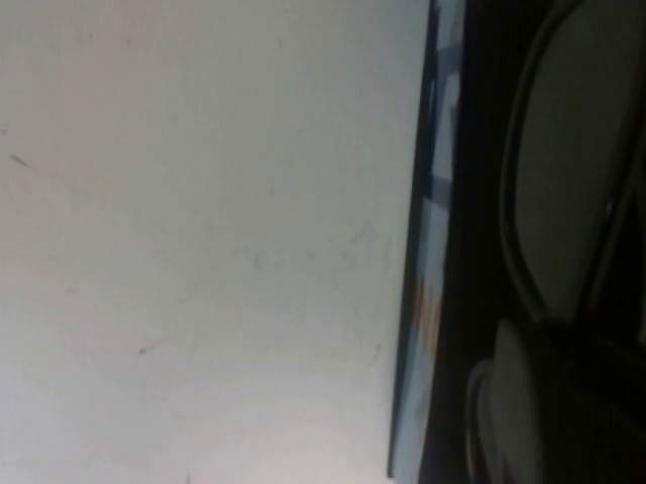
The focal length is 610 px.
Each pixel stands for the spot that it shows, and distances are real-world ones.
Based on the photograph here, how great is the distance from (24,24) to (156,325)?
9.2 centimetres

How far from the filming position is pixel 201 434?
0.640ft

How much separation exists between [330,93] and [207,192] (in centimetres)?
4.6

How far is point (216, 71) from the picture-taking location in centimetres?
17.5

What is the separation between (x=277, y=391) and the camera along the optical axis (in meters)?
0.194

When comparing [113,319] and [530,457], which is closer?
[530,457]

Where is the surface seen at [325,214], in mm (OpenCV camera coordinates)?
(1, -12, 184)

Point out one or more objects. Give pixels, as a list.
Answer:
- glasses [565,171]
- case [429,253]

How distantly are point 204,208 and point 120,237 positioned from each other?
1.03 inches

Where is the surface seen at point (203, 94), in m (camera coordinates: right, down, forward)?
(-0.034, -0.046, 0.176)

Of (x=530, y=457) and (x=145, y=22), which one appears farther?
(x=145, y=22)

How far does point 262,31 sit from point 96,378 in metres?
0.115

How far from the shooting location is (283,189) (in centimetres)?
18.2

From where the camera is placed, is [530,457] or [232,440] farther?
[232,440]

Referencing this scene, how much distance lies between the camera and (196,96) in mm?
176

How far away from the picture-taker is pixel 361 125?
0.588ft

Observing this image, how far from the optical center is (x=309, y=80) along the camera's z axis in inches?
6.97

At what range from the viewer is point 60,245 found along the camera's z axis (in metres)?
0.181
